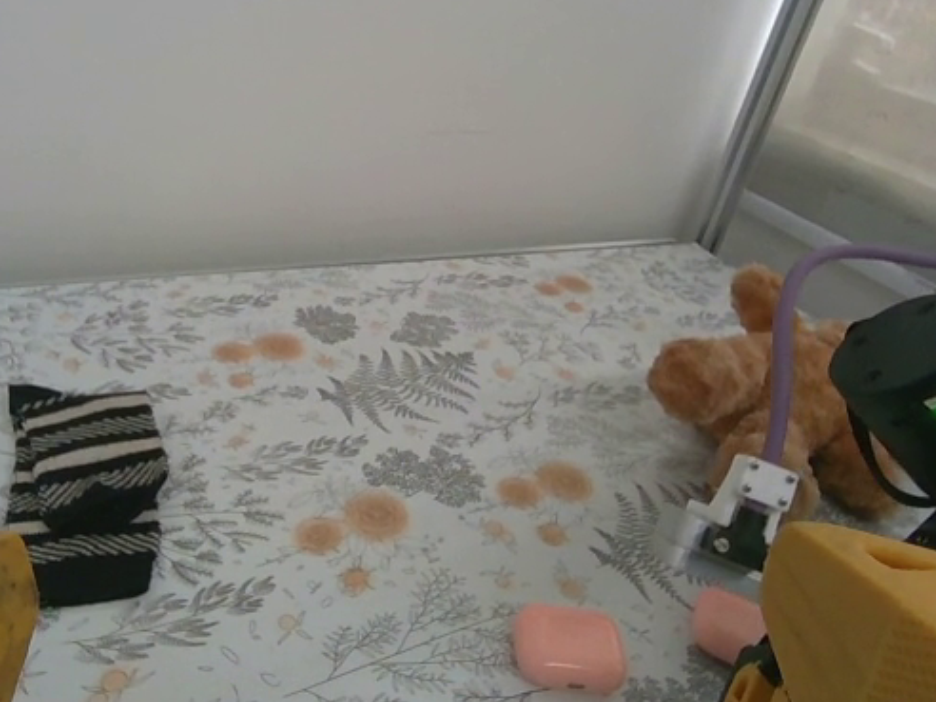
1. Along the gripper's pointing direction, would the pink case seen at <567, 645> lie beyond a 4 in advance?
Yep.
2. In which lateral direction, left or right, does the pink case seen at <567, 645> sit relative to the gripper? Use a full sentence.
Compared with the jaws, the pink case seen at <567, 645> is off to the right.
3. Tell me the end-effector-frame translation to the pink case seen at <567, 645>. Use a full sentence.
In the end effector's own frame, reaching the pink case seen at <567, 645> takes a move of 3.7 in to the right, 10.6 in down and 8.2 in forward.
